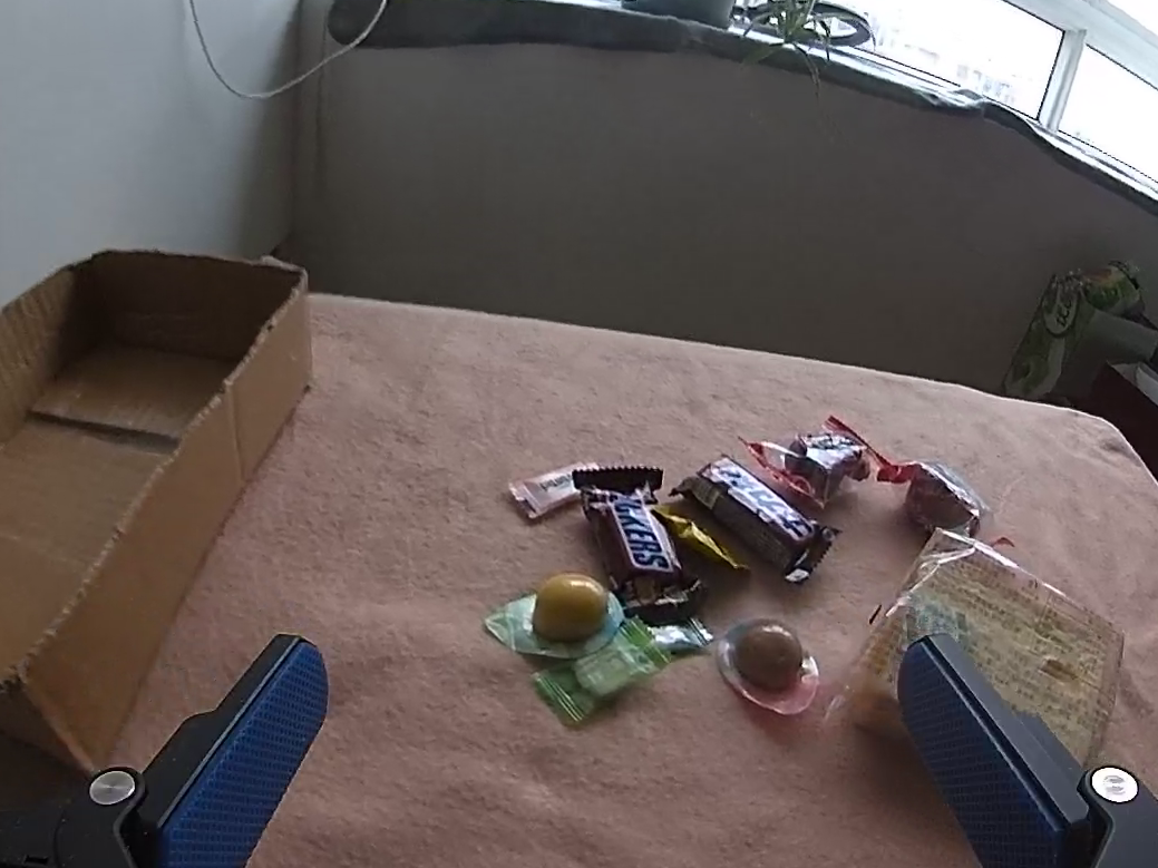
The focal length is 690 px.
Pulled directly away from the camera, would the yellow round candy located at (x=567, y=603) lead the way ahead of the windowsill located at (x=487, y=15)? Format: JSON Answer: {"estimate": "no"}
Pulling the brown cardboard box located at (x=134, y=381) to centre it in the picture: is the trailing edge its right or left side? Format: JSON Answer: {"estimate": "left"}
